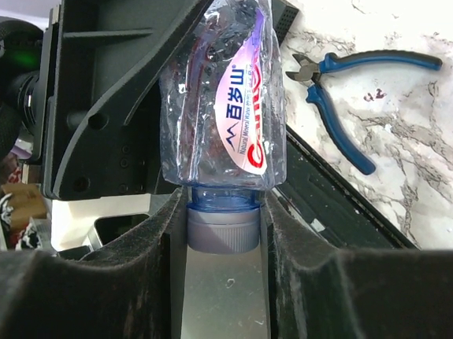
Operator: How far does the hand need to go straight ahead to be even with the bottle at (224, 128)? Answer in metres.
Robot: about 0.007 metres
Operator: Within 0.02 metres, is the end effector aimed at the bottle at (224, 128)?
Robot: no
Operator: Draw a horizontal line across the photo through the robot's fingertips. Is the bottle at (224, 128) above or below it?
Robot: above
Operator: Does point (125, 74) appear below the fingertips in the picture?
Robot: no
